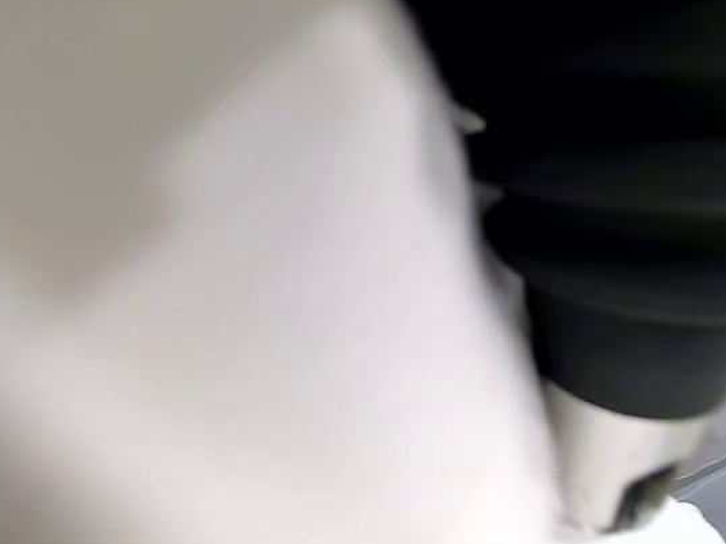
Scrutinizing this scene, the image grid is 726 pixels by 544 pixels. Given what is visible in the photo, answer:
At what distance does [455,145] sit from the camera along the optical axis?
9.2cm

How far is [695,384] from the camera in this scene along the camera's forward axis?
0.09 m

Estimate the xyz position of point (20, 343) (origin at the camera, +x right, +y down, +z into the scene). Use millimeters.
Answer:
(-59, 13, 76)

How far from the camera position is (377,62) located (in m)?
0.08

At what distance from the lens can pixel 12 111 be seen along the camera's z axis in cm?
7.3

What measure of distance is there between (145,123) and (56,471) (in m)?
0.07

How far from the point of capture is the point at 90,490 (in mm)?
81

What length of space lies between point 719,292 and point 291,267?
0.08 metres

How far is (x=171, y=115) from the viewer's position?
0.07 m

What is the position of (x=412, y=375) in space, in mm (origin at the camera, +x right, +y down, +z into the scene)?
(11, 23, 90)

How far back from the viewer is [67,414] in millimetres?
79

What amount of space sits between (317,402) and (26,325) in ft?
0.17

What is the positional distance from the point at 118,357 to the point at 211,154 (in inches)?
1.63

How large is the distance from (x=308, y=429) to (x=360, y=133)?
6.1 centimetres

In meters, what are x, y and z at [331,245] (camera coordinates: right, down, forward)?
(-0.006, -0.005, 0.083)

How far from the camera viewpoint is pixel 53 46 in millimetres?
72

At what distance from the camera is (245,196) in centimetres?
7.9

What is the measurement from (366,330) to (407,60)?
0.182 ft
